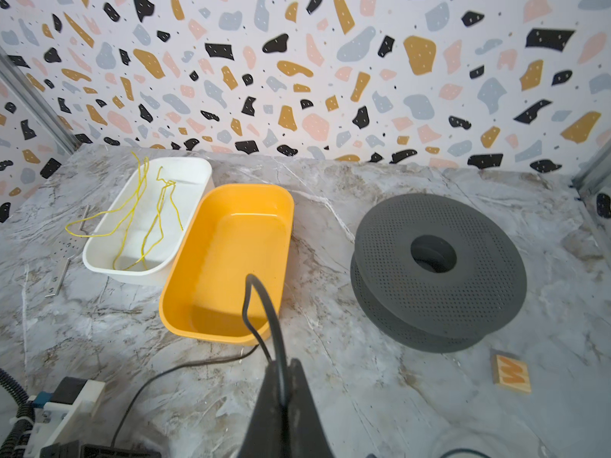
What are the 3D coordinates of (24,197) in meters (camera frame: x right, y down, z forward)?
(-0.718, -0.076, 0.596)

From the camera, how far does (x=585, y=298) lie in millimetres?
379

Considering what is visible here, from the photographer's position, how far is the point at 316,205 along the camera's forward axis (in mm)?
494

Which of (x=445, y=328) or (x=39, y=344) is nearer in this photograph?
(x=445, y=328)

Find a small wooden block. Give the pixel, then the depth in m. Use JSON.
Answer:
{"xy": [512, 372], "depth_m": 0.318}

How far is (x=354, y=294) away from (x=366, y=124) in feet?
1.034

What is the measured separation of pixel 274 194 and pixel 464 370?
34.6 cm

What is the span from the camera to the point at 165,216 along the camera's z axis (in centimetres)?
49.3

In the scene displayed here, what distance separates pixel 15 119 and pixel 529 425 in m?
1.073

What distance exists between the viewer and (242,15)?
410mm

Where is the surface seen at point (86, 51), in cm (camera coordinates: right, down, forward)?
(-44.7, -34.0, 48.5)

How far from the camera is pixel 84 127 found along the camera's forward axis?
25.20 inches

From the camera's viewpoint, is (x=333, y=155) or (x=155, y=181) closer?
(x=155, y=181)

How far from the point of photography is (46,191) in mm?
563

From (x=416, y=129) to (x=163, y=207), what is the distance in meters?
0.521

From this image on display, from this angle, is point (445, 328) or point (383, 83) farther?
point (383, 83)

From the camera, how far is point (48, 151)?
63.7 centimetres

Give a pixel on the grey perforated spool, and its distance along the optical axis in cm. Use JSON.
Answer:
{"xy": [479, 278], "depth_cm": 33.0}

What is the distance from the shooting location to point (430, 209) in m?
0.392
